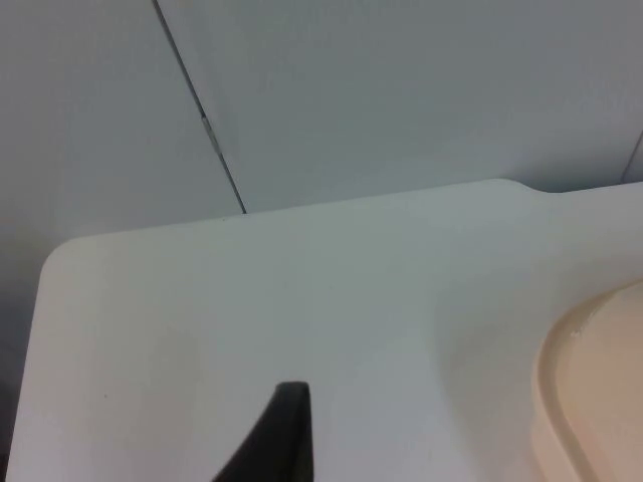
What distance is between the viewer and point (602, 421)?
0.351 m

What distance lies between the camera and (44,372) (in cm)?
57.9

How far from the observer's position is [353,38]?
46.2cm

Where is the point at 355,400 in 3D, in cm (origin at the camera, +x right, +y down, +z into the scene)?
(2.5, 12.7, 53.0)

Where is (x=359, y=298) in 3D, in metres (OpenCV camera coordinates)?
(0.032, 0.044, 0.580)

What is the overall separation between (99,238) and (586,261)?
19.14 inches

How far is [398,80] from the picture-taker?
0.504m

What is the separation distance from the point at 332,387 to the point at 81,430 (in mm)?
223

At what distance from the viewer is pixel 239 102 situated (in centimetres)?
50.9

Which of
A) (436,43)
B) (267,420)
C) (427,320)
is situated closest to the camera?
(267,420)

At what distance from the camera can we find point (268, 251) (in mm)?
621

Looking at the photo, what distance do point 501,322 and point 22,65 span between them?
44.0 centimetres

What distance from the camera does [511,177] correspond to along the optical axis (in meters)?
0.635

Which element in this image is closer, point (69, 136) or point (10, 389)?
point (69, 136)

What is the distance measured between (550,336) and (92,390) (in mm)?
398

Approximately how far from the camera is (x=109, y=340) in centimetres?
58.9

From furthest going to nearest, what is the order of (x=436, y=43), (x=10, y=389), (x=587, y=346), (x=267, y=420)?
(x=10, y=389), (x=436, y=43), (x=587, y=346), (x=267, y=420)

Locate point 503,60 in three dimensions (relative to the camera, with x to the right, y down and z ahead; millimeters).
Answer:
(142, -153, 496)

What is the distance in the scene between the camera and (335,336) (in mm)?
562

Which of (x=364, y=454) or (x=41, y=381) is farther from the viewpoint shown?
(x=41, y=381)

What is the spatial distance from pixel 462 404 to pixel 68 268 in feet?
1.354

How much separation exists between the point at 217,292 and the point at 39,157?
0.652 feet

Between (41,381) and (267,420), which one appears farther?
(41,381)
